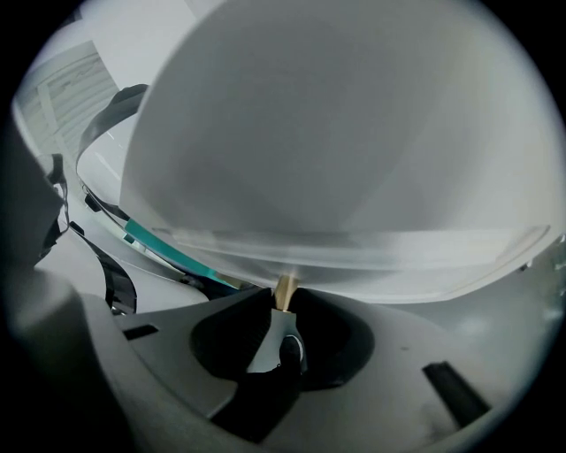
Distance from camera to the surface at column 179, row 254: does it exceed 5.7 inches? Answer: yes
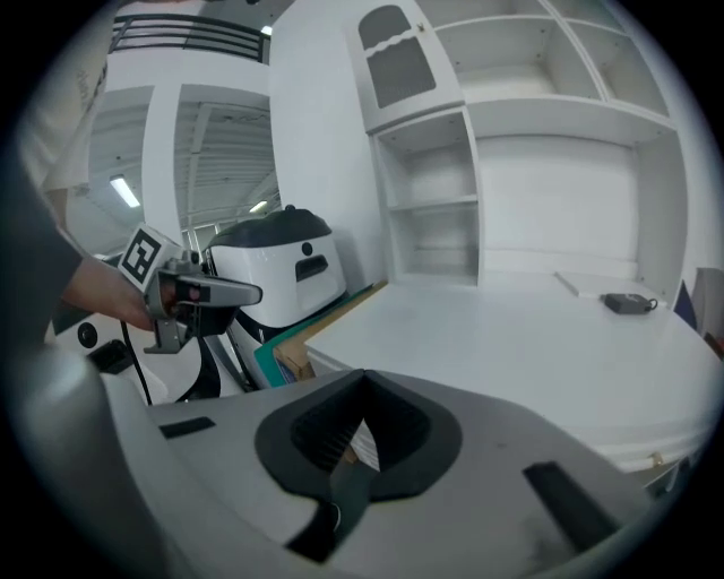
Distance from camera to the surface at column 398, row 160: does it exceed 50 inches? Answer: no
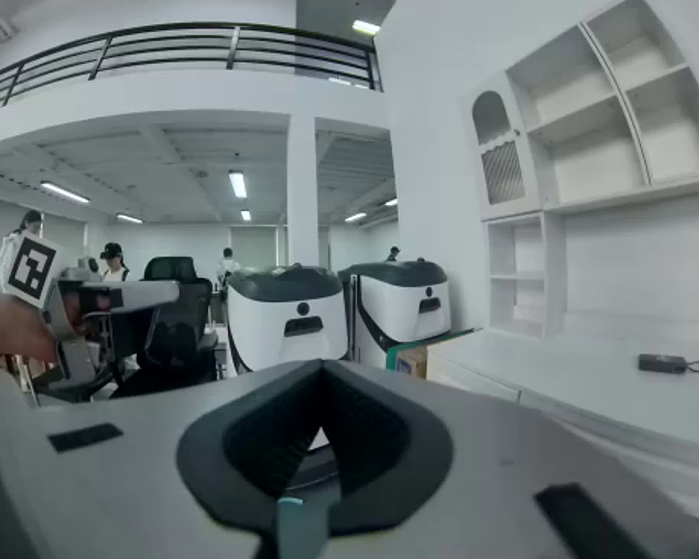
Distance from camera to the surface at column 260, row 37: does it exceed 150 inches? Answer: no
